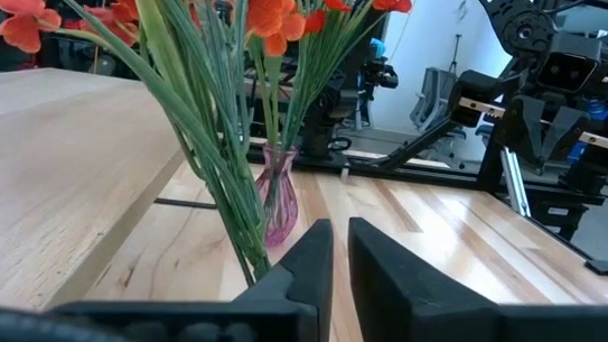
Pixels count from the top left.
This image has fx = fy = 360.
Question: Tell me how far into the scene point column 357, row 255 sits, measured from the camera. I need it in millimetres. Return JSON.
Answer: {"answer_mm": 87}

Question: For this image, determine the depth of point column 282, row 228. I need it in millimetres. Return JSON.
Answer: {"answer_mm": 399}

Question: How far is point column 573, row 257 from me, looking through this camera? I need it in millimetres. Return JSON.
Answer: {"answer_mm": 510}

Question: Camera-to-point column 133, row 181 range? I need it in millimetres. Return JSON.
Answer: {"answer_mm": 167}

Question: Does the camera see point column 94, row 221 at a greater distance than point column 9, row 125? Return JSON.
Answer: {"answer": false}

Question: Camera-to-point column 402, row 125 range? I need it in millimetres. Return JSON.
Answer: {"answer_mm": 4871}

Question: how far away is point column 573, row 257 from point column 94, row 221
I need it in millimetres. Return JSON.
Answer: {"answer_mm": 609}

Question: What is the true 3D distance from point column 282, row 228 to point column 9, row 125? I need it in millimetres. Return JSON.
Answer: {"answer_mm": 254}

